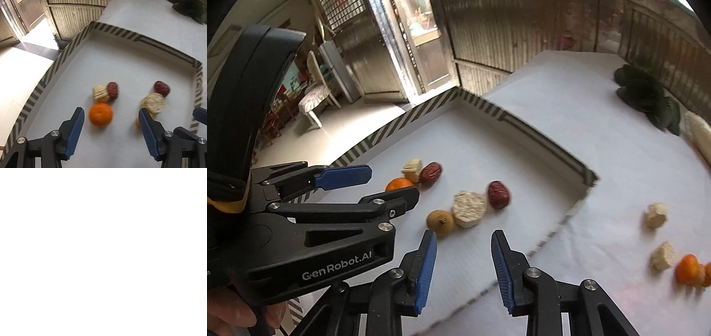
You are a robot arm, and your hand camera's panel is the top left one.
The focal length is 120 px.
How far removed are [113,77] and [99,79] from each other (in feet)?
0.072

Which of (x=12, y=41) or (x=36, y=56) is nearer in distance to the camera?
(x=36, y=56)

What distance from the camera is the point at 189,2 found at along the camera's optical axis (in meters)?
0.256

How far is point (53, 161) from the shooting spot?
0.054 m

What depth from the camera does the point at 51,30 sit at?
1043mm

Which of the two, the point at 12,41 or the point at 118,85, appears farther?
the point at 12,41

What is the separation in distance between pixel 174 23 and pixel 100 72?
0.257m

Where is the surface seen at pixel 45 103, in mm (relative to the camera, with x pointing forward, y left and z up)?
(175, 91, -31)

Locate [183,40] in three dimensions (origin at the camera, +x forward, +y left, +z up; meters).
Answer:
(0.230, -0.191, 0.105)

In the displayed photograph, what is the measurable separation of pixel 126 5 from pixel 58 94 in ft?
1.010

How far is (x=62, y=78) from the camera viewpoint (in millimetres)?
193

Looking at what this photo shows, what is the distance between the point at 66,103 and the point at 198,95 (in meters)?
0.203

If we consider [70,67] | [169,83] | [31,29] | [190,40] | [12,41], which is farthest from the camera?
[31,29]

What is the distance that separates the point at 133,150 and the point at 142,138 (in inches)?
0.81

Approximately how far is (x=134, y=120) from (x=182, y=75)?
0.405 ft

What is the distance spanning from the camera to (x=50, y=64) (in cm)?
120.9

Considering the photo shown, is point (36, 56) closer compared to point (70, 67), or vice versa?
point (70, 67)

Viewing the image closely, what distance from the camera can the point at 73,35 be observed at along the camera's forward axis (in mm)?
1033

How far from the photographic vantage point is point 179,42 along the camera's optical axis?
22.6cm

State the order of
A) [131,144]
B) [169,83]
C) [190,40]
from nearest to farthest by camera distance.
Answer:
1. [131,144]
2. [169,83]
3. [190,40]

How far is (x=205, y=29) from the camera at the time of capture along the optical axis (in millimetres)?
255

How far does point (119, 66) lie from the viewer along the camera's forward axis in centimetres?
19.8

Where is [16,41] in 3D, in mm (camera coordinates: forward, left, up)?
(1380, 1317, 626)
